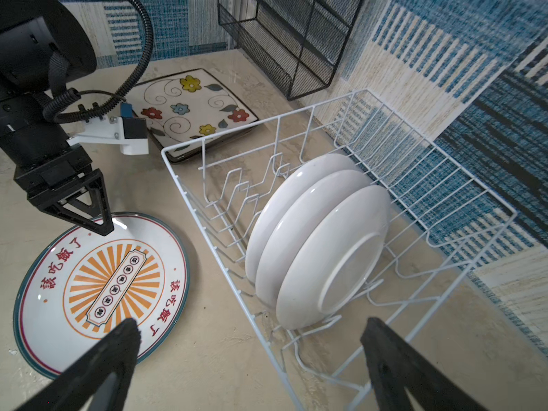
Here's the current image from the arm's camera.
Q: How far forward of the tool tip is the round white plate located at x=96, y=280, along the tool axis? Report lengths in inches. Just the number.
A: 7.0
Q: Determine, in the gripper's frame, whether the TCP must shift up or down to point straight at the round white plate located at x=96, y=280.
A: down
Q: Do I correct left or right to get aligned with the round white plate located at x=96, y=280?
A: left
